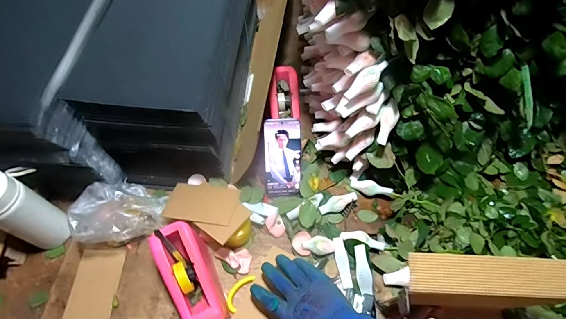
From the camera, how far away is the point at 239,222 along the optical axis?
22.77 inches

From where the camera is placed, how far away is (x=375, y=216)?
0.651m

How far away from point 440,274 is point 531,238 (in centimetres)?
26.1

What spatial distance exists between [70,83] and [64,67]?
41 mm

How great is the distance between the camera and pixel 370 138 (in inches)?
24.83

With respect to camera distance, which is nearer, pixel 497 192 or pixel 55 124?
pixel 55 124

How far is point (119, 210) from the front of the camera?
23.45 inches

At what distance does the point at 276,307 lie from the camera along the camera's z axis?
476 millimetres

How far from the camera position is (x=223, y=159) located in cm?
64.2

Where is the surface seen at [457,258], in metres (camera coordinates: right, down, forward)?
(0.227, 0.129, 0.426)

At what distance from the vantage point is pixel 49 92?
1.643 feet

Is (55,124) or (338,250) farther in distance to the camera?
(338,250)

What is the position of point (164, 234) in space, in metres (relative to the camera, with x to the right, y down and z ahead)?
(-0.193, 0.122, 0.530)

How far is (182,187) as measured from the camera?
2.137ft

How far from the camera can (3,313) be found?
565 mm

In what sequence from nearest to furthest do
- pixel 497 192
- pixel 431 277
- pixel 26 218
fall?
pixel 431 277, pixel 26 218, pixel 497 192

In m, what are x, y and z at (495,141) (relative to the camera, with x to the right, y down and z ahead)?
(0.438, -0.037, 0.672)

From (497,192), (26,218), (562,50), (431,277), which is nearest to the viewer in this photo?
(431,277)

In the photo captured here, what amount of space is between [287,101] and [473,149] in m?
0.395

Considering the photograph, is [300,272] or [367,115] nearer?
[300,272]

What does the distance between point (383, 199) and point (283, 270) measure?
277mm

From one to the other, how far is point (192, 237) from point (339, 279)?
0.891 ft

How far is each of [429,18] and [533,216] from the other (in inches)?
17.41
